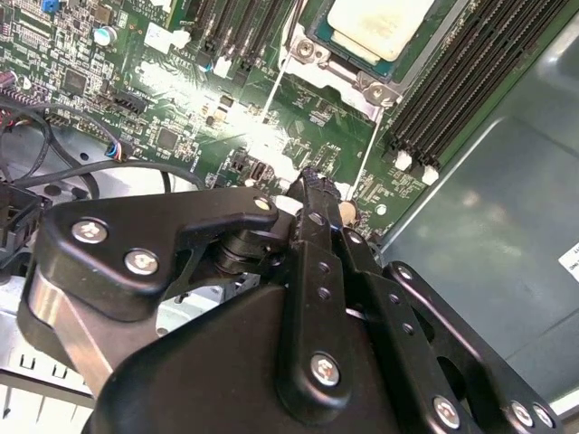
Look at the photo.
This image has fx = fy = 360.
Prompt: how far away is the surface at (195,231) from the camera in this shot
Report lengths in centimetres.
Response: 8.9 cm

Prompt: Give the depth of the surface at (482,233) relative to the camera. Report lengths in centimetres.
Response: 18.1 cm

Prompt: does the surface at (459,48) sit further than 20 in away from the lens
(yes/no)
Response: no

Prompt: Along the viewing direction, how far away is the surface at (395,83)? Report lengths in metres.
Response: 0.200 m

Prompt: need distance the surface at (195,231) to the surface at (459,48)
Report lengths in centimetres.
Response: 17.8 cm

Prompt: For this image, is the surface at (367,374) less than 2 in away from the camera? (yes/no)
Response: no

